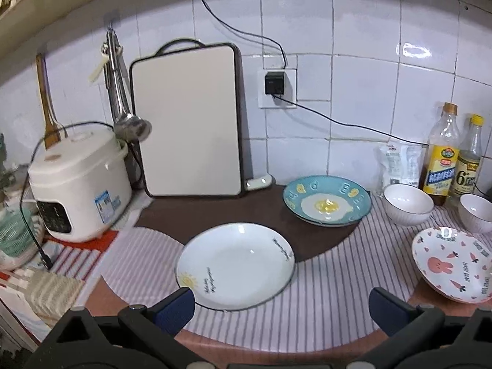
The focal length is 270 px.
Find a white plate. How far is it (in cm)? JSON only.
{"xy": [235, 271], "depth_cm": 47.7}
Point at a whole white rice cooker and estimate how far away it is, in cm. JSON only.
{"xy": [78, 183], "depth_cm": 45.9}
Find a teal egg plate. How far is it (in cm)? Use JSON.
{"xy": [327, 201], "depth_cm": 63.6}
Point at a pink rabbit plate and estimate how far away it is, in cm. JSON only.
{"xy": [457, 265], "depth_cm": 44.8}
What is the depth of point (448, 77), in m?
0.48
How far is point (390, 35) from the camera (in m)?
0.45
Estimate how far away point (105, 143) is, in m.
0.52
